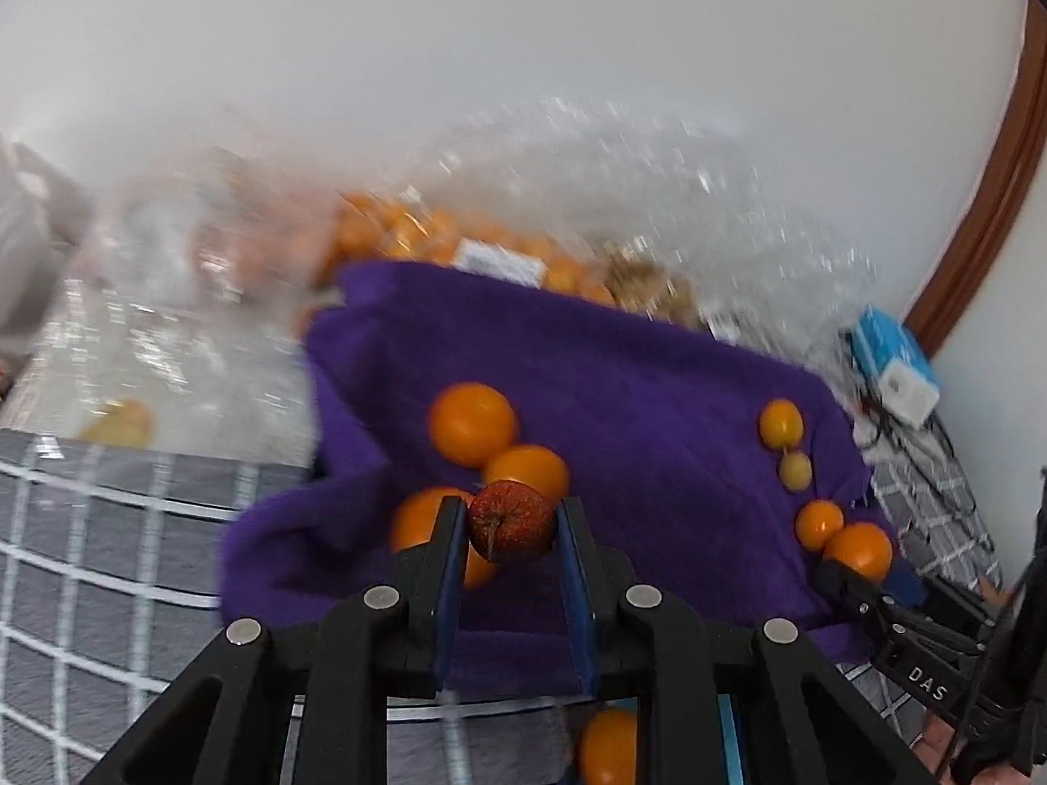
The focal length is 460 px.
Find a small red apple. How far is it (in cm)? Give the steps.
Location: (512, 521)
Edge pixels: (505, 562), (516, 481)
Span in pixels = √((516 − 505)² + (562 − 481)²) = 82 px
True span ≈ 2.0 cm
Distance = focal length × true span / span in pixels = 460 × 2.0 / 82 = 11.2 cm
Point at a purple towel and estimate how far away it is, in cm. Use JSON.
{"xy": [629, 392], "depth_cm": 27.6}
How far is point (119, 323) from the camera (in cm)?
17.2
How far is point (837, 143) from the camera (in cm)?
32.5
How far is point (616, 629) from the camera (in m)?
0.07
